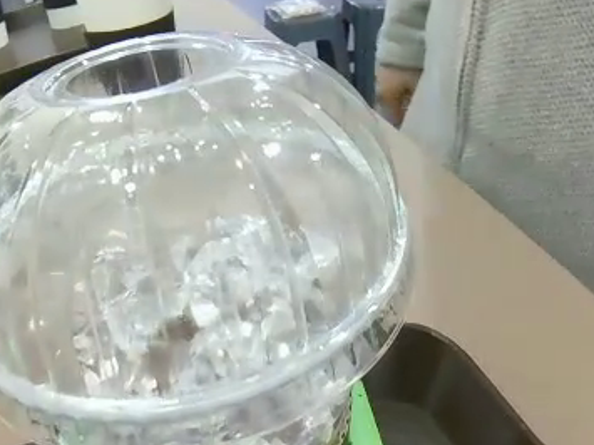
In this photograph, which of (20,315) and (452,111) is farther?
(452,111)

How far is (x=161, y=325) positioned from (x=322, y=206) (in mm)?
34

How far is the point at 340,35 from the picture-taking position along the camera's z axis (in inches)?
89.96

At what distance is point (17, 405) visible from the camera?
94 millimetres

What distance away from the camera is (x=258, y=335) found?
97 mm

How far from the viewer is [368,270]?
0.106 meters

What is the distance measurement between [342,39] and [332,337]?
91.23 inches

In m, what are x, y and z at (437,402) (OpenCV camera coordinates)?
(0.060, 0.076, 0.244)

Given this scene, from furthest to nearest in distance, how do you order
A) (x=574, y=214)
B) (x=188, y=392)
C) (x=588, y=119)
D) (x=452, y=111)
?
(x=452, y=111), (x=574, y=214), (x=588, y=119), (x=188, y=392)

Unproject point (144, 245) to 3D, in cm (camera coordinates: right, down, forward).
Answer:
(-2.5, 0.4, 9.7)

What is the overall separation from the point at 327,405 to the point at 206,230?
0.123ft

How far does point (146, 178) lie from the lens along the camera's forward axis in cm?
10.0

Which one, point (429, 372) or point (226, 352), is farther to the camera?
point (429, 372)

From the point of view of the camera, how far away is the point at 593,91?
0.343 meters

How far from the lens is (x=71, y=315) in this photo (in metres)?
0.096

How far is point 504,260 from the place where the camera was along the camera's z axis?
32.5cm

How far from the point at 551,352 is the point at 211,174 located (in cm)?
22.8

